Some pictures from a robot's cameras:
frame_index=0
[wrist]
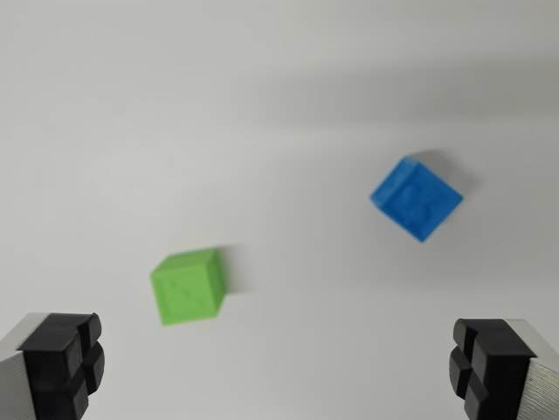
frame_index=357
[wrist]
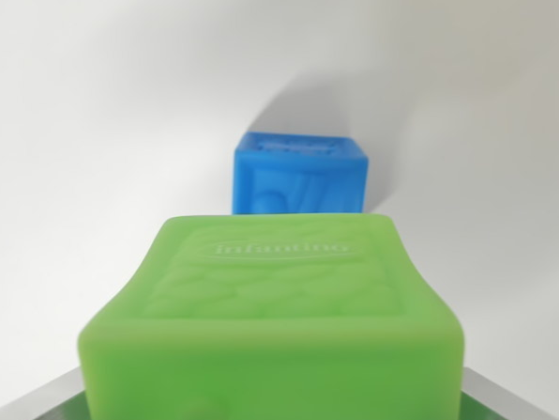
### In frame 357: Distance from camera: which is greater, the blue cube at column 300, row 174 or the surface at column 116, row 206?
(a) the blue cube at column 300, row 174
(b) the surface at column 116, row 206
b

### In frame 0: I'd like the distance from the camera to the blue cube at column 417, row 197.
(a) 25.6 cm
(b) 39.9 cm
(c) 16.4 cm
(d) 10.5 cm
b

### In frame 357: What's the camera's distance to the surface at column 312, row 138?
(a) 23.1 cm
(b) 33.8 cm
a

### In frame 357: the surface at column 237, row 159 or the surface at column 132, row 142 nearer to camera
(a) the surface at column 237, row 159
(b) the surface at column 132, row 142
a

